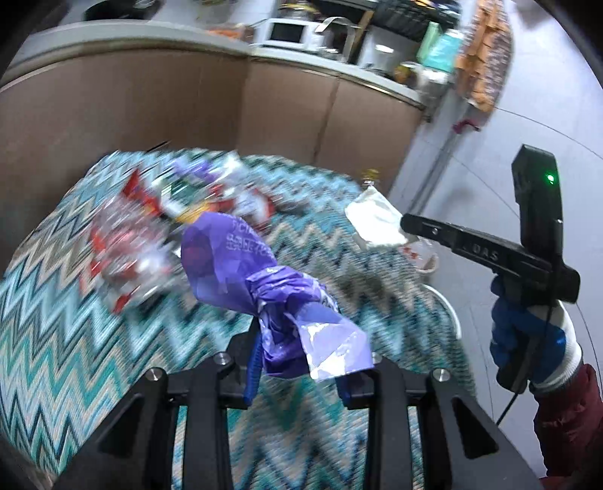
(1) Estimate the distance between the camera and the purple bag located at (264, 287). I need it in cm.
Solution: 9.5
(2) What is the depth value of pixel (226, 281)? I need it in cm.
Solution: 9.4
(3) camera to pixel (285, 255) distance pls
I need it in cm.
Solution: 28.4
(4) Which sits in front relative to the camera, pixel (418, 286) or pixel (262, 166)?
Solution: pixel (418, 286)
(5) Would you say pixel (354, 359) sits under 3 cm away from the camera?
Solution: No
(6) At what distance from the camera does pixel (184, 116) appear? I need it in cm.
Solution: 62.0
